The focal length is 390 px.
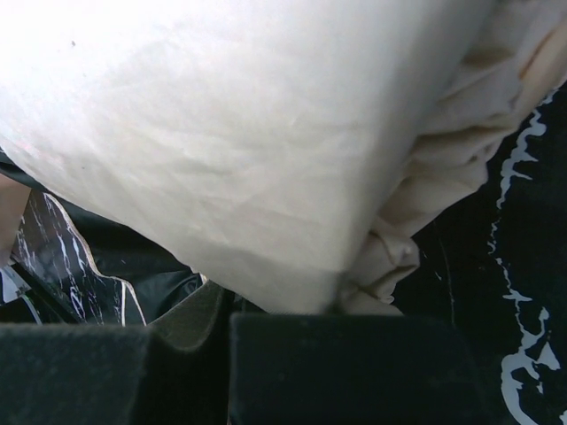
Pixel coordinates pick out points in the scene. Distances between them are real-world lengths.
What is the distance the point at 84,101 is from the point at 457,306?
103mm

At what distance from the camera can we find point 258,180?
6.4 cm

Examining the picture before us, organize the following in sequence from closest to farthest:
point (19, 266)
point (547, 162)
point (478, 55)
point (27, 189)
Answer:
point (478, 55) < point (547, 162) < point (27, 189) < point (19, 266)

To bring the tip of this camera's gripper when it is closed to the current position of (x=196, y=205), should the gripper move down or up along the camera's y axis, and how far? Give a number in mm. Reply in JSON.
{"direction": "up", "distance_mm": 20}

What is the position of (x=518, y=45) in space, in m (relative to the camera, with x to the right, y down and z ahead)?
(0.035, -0.025, 0.059)

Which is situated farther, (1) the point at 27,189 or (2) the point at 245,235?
(1) the point at 27,189

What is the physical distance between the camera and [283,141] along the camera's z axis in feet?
0.190

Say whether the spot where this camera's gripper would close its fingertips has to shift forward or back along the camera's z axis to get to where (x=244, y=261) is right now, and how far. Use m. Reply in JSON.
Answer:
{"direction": "back", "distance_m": 0.071}

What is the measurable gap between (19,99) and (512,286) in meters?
0.125

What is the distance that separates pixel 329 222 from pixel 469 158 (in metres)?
0.028

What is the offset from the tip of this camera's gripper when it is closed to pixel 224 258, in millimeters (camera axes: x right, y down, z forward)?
(5, -9, -68)

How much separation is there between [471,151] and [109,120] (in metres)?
0.067

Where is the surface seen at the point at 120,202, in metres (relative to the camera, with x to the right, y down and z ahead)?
(-0.038, -0.002, 0.086)

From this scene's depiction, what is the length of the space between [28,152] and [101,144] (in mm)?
34

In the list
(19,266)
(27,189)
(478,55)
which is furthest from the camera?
(19,266)

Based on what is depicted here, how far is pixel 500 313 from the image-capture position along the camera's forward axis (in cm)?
9.8

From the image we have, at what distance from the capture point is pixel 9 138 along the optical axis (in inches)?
3.87

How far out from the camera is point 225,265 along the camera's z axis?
0.081m

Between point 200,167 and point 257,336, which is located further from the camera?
point 200,167

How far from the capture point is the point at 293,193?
0.062 meters

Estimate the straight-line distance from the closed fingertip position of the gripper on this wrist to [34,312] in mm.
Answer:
392

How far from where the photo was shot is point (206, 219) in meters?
0.075

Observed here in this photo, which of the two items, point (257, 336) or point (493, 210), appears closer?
point (257, 336)

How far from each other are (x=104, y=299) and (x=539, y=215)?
0.291 m

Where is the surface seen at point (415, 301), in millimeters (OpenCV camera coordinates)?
(37, 25, 112)

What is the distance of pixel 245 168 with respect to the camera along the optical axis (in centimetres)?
6.4

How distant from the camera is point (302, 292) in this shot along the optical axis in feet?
0.240
